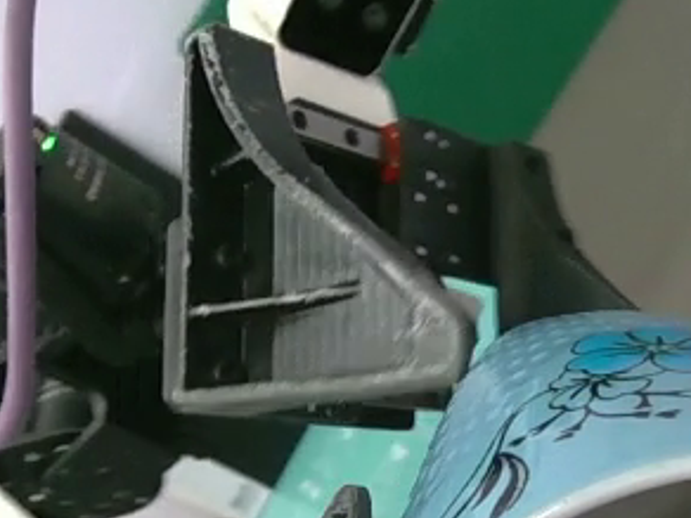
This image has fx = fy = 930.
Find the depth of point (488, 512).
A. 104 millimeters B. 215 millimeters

A

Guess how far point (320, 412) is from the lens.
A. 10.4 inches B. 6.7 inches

A

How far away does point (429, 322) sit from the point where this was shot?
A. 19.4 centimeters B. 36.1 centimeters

A

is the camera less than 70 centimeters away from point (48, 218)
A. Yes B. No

A

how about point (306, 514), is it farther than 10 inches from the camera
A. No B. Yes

B

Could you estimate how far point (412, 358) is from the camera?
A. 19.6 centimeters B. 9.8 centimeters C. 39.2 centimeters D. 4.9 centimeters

A

